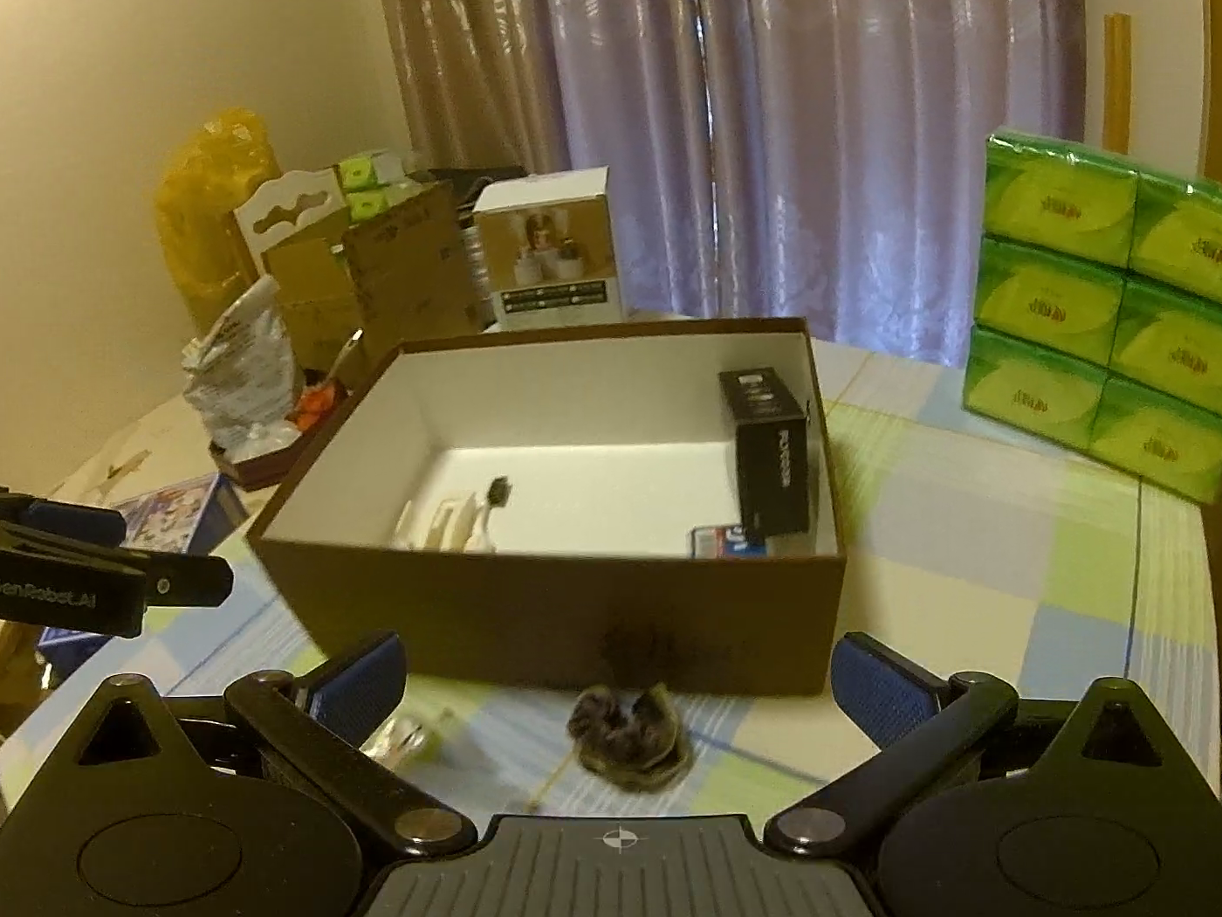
Input: Hey, how wide's the black product box at column 773, row 465? Reply in plain English.
Output: Roughly 43 mm.
